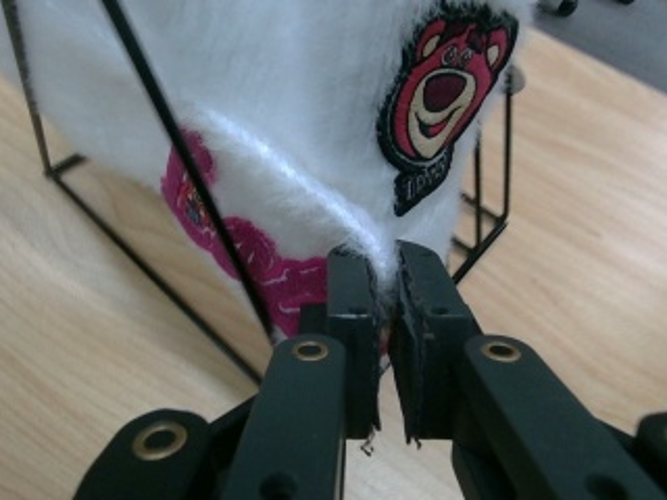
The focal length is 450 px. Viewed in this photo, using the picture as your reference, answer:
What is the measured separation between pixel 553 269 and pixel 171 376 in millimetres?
204

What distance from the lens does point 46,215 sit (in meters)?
0.22

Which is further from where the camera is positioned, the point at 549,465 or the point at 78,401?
the point at 78,401

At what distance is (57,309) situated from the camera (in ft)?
0.65

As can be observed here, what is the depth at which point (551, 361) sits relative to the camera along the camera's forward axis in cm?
22.0

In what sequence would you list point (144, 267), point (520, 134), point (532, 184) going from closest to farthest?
point (144, 267), point (532, 184), point (520, 134)

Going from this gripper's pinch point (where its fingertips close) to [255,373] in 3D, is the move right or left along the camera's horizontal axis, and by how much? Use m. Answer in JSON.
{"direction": "left", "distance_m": 0.044}

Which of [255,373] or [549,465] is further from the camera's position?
[255,373]

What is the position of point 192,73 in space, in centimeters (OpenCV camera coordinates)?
(-2.6, -3.3, 8.5)

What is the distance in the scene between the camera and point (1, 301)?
198mm

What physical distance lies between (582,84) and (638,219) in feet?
0.42

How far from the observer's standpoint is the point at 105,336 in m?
0.20

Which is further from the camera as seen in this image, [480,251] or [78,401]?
[480,251]

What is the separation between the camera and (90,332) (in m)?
0.20

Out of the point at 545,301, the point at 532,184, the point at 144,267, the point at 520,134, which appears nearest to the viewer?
the point at 144,267

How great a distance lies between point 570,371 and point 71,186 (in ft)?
0.87

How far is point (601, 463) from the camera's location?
4.5 cm

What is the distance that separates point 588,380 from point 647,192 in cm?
15.1

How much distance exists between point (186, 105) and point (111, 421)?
0.14 metres

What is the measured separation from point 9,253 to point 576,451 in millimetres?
240

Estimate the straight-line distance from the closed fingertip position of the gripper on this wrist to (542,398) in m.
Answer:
0.06

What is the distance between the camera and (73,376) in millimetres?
186

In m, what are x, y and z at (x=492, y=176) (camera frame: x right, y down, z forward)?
(0.100, -0.047, 0.282)

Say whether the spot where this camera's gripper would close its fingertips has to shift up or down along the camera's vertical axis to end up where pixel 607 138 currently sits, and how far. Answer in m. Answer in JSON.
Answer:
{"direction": "up", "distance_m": 0.086}

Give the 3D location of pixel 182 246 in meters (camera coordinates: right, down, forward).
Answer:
(-0.074, -0.002, 0.224)

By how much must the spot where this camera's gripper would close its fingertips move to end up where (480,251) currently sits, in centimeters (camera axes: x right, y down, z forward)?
(7.0, -0.6, 13.4)

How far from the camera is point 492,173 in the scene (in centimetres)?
28.3
